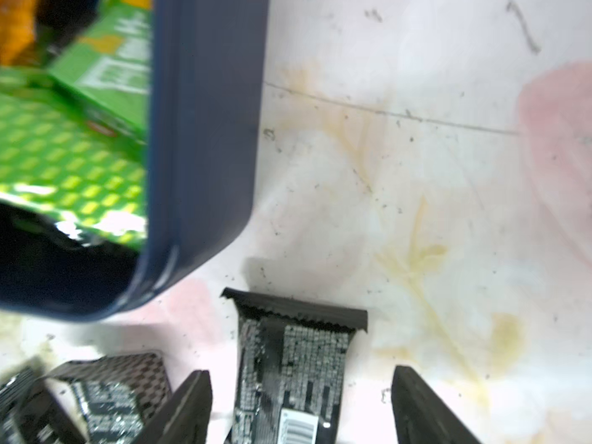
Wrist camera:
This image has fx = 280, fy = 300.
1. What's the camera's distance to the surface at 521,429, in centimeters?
Depth: 11.2 cm.
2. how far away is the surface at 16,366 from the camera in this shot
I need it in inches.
5.8 in.
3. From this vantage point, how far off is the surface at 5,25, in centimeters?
Looks like 9.4 cm.
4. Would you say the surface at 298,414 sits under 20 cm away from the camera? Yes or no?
Yes.
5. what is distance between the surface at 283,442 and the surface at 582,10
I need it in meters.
That's roughly 0.175 m.
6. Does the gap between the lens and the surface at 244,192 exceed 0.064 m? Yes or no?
Yes.
